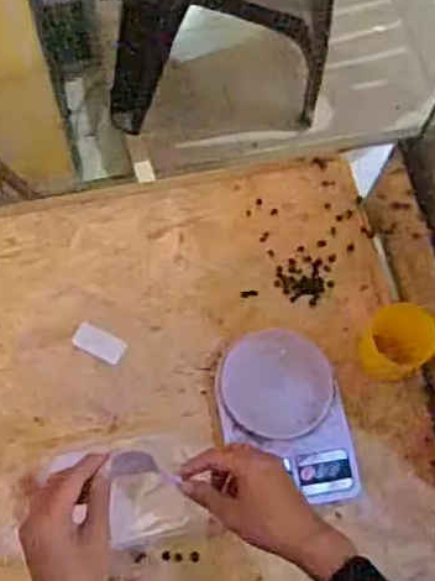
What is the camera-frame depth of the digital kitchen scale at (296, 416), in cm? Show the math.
Opposite edges: (309, 339), (311, 503)
Physical size parallel to the image plane ≈ 18.5 cm
Size in the image = sqrt((311 - 309)^2 + (503 - 339)^2) = 164 px
Focal length ≈ 710 px
Distance from the camera = focal length * physical size / size in the image = 710 * 18.5 / 164 = 80.1 cm
